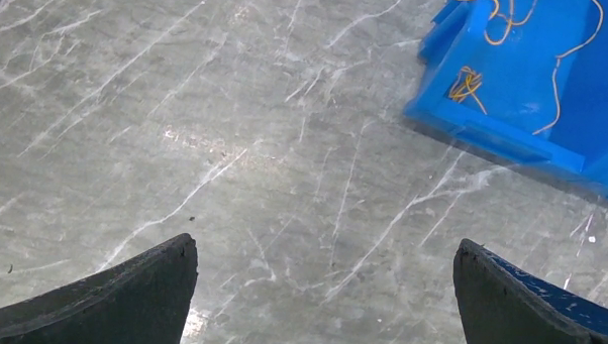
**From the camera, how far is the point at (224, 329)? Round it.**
34 cm.

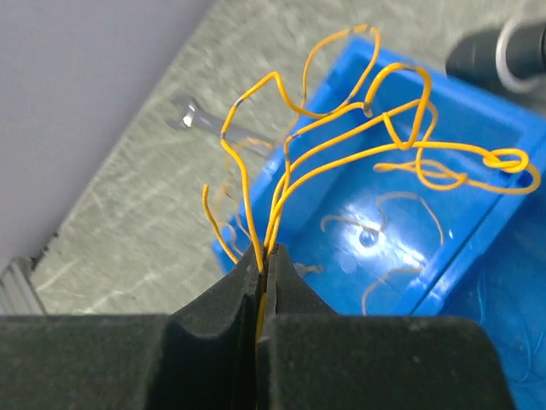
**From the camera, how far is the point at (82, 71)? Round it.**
49 cm.

